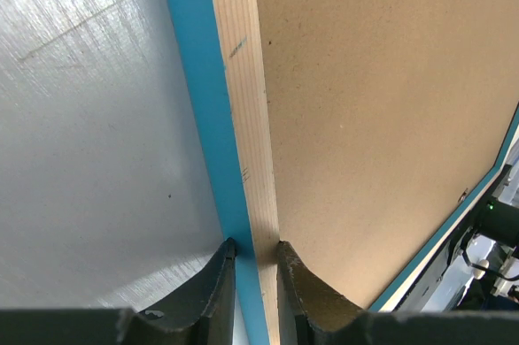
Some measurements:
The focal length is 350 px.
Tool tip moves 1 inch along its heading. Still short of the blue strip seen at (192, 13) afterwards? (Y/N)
N
